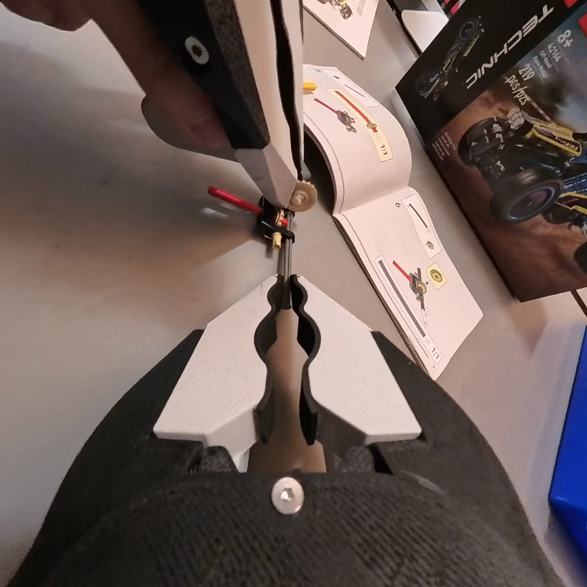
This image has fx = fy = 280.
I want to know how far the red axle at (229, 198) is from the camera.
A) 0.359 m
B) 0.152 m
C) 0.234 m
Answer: B
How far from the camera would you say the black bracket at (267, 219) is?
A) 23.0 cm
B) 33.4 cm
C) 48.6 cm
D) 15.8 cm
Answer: D
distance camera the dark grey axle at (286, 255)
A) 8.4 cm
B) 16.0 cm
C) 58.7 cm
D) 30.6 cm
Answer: B
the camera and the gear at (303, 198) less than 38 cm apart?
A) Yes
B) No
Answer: A
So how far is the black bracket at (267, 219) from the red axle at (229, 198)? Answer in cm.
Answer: 2.3 cm
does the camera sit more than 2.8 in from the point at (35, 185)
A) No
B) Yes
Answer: B
